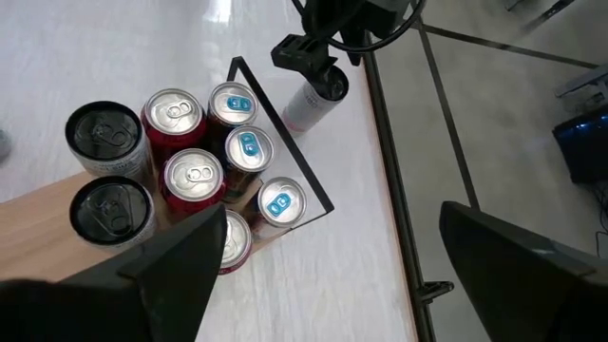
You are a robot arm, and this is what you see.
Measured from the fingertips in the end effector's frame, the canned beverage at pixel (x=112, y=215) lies 16 centimetres to the left, 6 centimetres down and 11 centimetres forward.
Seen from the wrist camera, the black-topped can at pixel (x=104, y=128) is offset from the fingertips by 17 centimetres to the left.
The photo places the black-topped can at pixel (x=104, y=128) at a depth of 26 centimetres.
